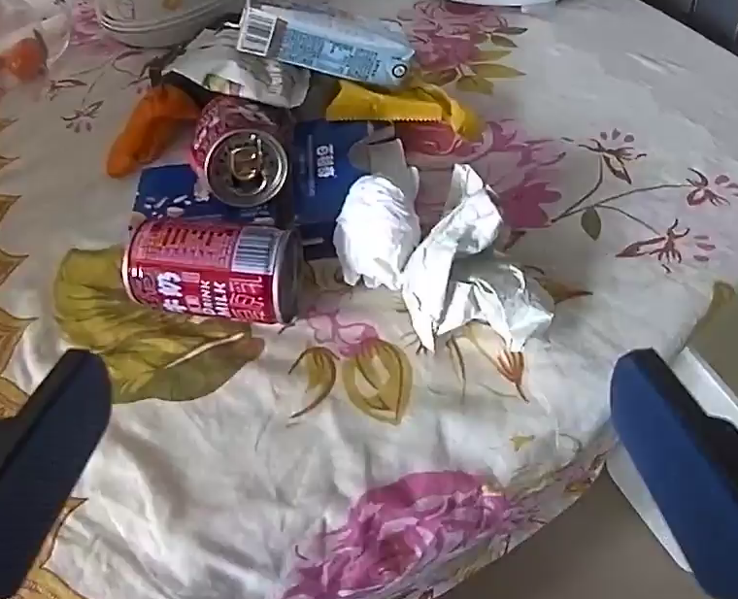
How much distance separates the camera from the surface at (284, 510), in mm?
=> Roughly 257 mm
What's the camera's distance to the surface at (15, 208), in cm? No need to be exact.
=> Roughly 38 cm
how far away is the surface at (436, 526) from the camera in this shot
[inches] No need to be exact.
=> Roughly 10 in
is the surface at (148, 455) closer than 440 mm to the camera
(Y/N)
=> Y
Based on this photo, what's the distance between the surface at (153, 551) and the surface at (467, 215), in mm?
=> Roughly 218 mm
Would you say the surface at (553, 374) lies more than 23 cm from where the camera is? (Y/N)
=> Y
